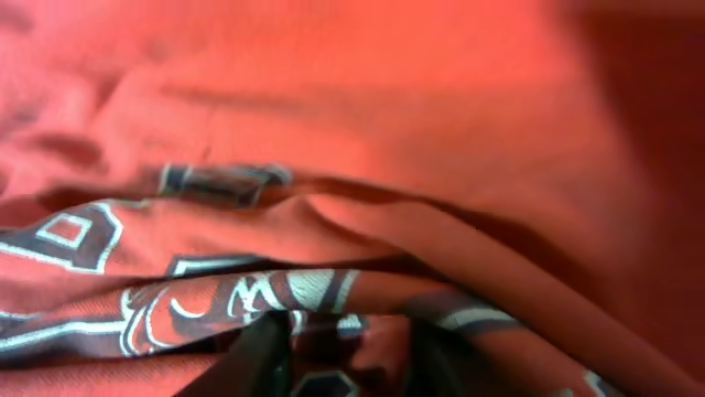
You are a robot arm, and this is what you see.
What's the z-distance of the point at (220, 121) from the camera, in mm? about 115 mm
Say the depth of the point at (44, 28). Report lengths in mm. about 135 mm
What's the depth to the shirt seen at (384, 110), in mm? about 106 mm
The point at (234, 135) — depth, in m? about 0.113 m
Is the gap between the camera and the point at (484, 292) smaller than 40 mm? nope
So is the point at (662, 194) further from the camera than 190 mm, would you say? nope
